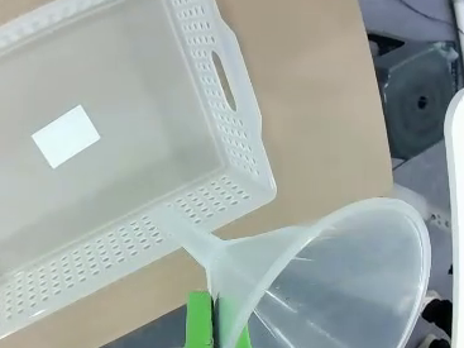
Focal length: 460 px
How wide is the white label where the fingers would close on it? Use a full sentence.

The width across the white label works out to 3.5 cm.

what length is the white label
Use a full sentence.

The longest measurement of the white label is around 5.1 cm.

Next: the white label or the funnel, which is closer to the camera? Use a full sentence.

Of the white label and the funnel, the shallower in depth is the funnel.

